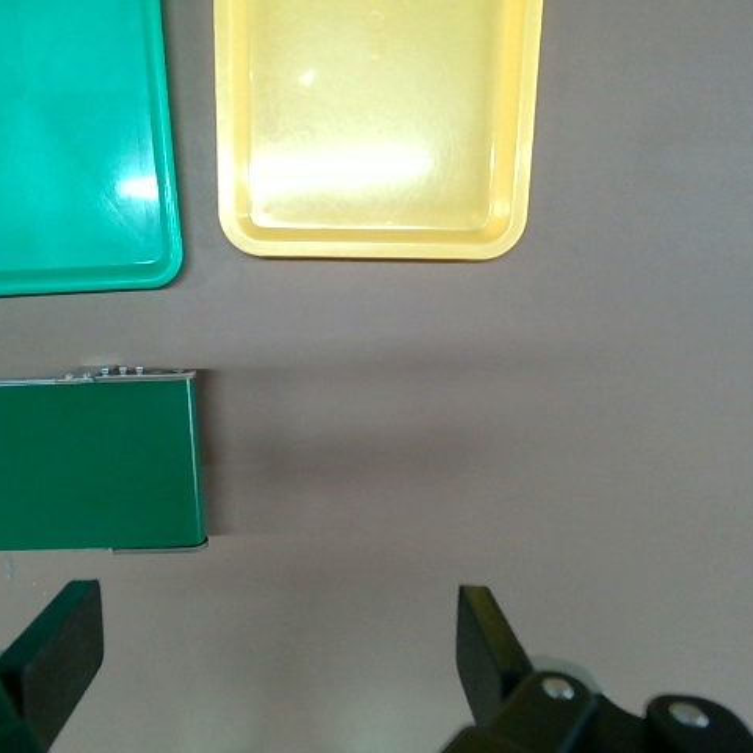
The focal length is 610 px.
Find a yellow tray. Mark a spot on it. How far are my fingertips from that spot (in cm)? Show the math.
Where the fingertips would meet: at (285, 600), depth ≈ 16.4 cm
Yellow tray: at (375, 121), depth ≈ 52.6 cm
Ahead = object depth - fingertip depth = 52.6 - 16.4 = 36.2 cm
Right of the fingertips ≈ 5.4 cm
Down from the fingertips ≈ -28.4 cm
Straight-line distance = √(ahead² + right² + down²) = √(36.2² + 5.4² + (-28.4)²) = 46.3 cm
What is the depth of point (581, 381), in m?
0.57
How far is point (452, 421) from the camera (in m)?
0.58
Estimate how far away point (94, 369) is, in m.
0.57
